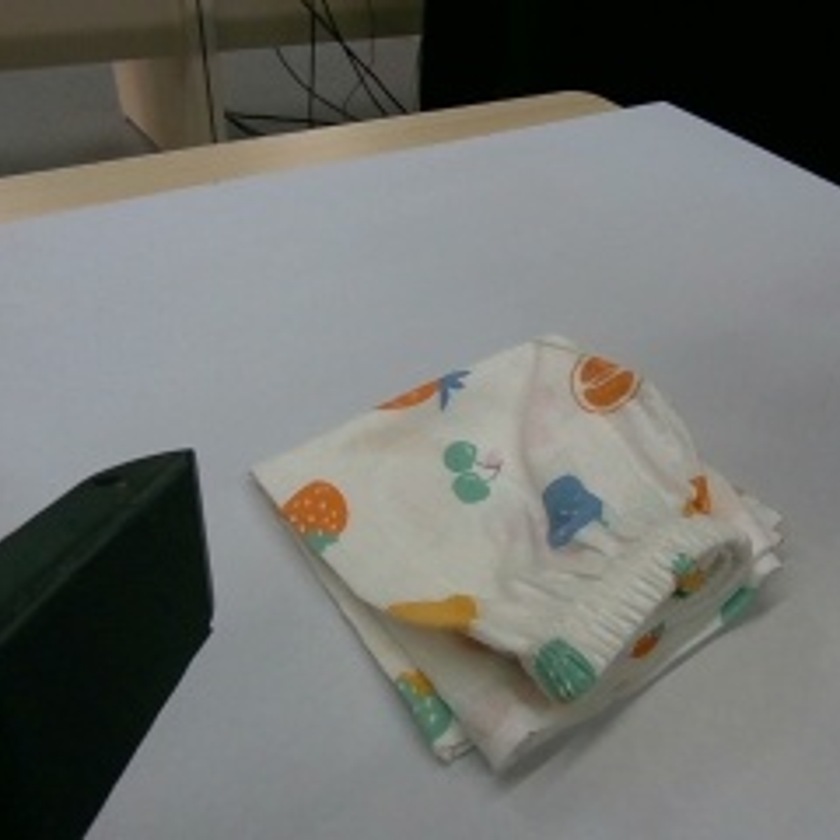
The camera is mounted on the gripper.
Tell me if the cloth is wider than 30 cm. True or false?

False

